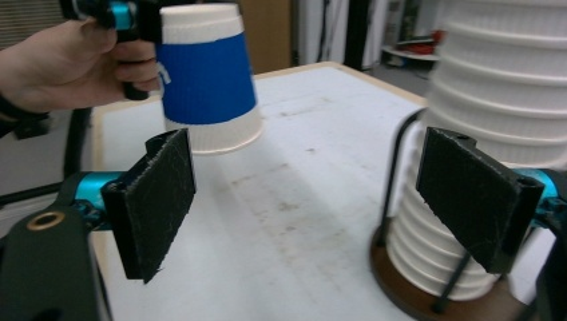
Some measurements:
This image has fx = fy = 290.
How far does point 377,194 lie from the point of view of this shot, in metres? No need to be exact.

Point 377,194 sits about 0.32 m away.

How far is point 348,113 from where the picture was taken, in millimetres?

Around 498 mm.

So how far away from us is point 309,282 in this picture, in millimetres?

Point 309,282 sits about 236 mm away.

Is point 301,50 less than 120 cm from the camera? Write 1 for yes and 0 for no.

0

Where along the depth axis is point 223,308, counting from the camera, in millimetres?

Around 221 mm.

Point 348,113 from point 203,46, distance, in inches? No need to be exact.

It comes to 14 in.

